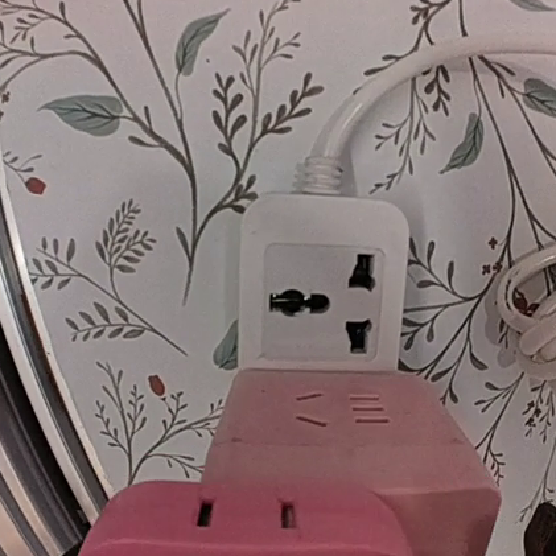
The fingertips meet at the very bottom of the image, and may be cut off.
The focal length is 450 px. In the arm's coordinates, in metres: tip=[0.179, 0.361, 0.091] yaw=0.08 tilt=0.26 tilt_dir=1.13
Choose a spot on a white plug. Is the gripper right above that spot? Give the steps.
White plug: at (324, 258)
Where the gripper would land: (304, 406)
Gap right in the image: about 0.005 m
Gap up in the image: about 0.059 m
Image right, in the arm's axes = (cos(yaw), sin(yaw)) = (cos(0.08), sin(0.08)) = (0.997, 0.080)
Image up, in the arm's axes = (-sin(yaw), cos(yaw)) = (-0.080, 0.997)
Move = gap right * image right + gap up * image up = 0.005 * (0.997, 0.080) + 0.059 * (-0.080, 0.997) = (0.000, 0.059) m
New position = tip + move = (0.179, 0.361) + (0.000, 0.059) = (0.179, 0.420) m
Distance to move = sqrt(0.000^2 + 0.059^2) = 0.059 m
Lined up (within 0.02 m)? 0.059 >= 0.02, so no
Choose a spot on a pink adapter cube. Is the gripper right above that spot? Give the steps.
Pink adapter cube: at (374, 429)
Where the gripper would land: (304, 406)
Gap right in the image: about 0.011 m
Gap up in the image: about 0.024 m (measured parallel to the ground, though from here the point appears below the landing spot)
Image right, in the arm's axes = (cos(yaw), sin(yaw)) = (cos(0.08), sin(0.08)) = (0.997, 0.080)
Image up, in the arm's axes = (-sin(yaw), cos(yaw)) = (-0.080, 0.997)
Move = gap right * image right + gap up * image up = 0.011 * (0.997, 0.080) + 0.024 * (-0.080, 0.997) = (0.009, 0.025) m
New position = tip + move = (0.179, 0.361) + (0.009, 0.025) = (0.188, 0.386) m
Distance to move = sqrt(0.009^2 + 0.025^2) = 0.027 m
Lined up (within 0.02 m)? 0.027 >= 0.02, so no
